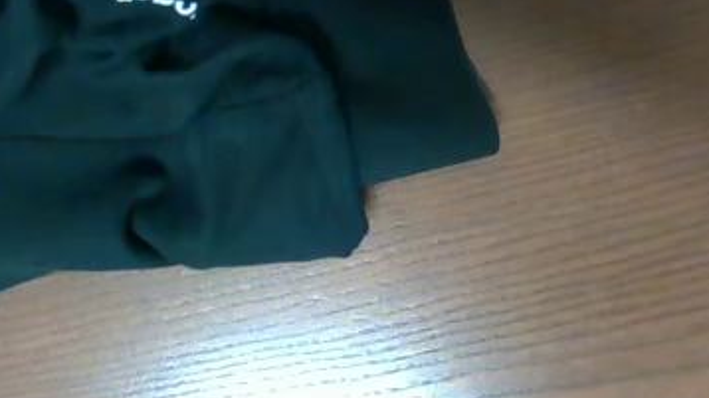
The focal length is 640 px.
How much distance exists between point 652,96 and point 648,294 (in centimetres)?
7.8

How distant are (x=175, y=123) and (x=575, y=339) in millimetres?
176

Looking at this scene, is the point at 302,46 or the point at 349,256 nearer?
the point at 302,46

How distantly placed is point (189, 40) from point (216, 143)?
4.3cm

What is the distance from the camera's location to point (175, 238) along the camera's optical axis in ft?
0.740

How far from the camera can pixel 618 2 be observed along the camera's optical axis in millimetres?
251

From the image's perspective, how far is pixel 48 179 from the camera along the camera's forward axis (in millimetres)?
247

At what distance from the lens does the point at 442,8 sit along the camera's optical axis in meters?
0.252

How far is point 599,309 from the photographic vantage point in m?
0.253

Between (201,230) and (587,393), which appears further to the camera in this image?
(587,393)

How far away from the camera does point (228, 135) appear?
0.225 metres

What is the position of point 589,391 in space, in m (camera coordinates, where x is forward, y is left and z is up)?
(0.254, -0.095, -0.078)

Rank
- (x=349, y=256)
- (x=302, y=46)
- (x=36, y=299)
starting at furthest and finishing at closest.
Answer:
(x=36, y=299) > (x=349, y=256) > (x=302, y=46)

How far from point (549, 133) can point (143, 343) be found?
0.184m

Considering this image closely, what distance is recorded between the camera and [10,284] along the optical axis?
0.858 feet

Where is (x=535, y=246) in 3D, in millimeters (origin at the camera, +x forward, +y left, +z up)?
(254, -72, -19)

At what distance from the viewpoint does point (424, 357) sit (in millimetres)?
257

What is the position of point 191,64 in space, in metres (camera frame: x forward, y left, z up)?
(0.235, 0.058, 0.048)

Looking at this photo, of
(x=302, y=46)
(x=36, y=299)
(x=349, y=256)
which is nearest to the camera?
(x=302, y=46)

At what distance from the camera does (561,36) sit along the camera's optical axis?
0.829ft

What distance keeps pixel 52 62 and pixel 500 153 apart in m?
0.175
